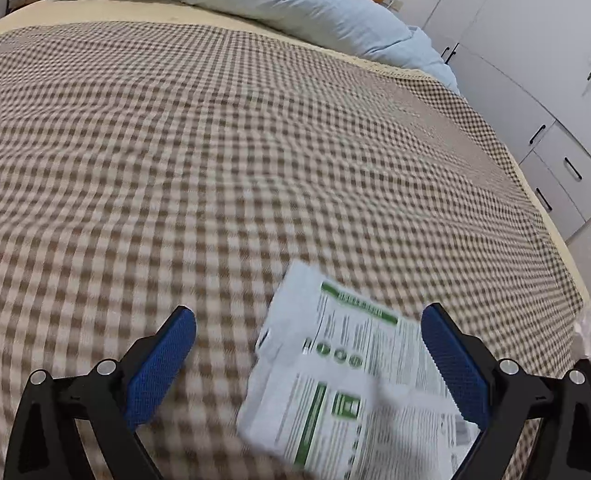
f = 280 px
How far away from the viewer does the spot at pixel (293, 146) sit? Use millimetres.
Roughly 257 millimetres.
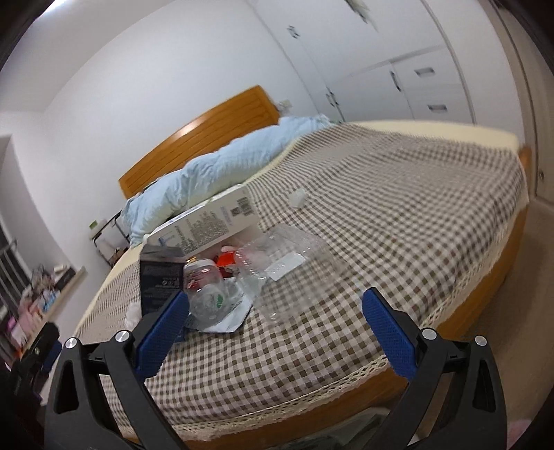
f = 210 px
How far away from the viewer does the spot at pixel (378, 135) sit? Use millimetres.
Roughly 584 millimetres.
